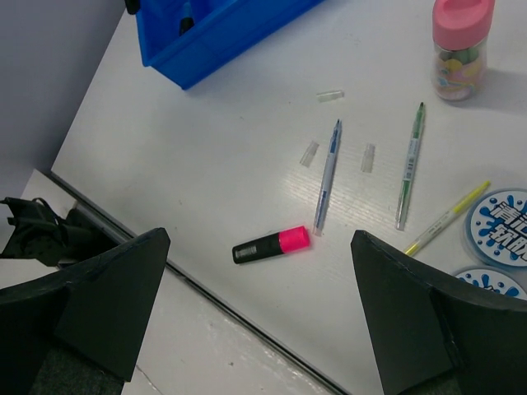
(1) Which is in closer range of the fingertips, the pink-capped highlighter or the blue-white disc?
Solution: the blue-white disc
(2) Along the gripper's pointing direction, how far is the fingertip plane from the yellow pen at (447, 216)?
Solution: 0.110 m
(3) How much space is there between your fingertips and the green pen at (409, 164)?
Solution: 0.258 m
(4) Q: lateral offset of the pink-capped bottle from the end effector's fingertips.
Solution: right: 0.161 m
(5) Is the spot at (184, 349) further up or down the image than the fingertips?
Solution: down
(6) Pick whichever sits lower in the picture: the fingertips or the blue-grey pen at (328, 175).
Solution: the fingertips
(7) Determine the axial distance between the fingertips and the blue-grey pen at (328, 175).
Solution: 0.190 m
